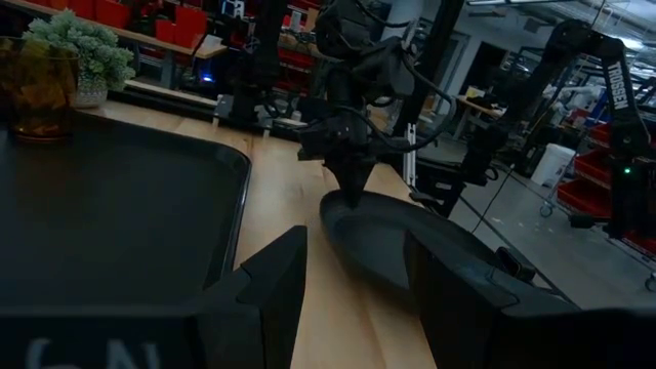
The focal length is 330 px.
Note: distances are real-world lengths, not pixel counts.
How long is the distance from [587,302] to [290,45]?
2871 mm

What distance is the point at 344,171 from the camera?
46.6 centimetres

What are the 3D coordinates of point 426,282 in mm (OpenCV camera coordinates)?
(26, 25, 88)

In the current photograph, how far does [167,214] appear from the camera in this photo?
39.3 centimetres

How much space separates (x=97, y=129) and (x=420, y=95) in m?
0.64

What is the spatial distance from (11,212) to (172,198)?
151mm

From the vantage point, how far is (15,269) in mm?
274

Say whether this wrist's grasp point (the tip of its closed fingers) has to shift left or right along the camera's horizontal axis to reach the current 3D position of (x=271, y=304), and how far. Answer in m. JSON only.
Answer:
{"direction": "left", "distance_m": 0.021}

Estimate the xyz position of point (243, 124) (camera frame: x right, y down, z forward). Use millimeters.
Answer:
(-188, -136, 718)

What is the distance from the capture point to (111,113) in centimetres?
61.1

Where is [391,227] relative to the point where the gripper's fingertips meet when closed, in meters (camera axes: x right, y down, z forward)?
(0.083, 0.042, 0.403)

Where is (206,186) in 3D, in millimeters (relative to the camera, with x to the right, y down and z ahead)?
(-177, -2, 474)

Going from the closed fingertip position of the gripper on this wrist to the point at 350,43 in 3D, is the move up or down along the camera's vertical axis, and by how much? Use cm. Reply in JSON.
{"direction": "up", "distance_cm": 22.4}

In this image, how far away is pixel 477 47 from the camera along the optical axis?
16.236ft

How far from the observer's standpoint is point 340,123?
1.456 ft

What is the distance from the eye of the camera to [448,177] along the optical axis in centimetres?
85.4

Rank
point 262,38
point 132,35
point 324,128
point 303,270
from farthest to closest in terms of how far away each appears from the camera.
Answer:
point 132,35
point 262,38
point 324,128
point 303,270

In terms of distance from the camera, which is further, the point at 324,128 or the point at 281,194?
the point at 281,194

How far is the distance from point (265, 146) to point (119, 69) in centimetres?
28.9

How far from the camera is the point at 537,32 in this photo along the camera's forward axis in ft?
15.95

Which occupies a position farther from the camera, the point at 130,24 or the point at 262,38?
the point at 130,24

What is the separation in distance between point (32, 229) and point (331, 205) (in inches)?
13.08

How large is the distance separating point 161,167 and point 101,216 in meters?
0.14

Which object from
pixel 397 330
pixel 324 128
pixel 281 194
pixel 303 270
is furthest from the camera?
pixel 281 194

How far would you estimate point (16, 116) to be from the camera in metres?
0.43

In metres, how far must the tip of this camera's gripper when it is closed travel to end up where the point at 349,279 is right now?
0.29
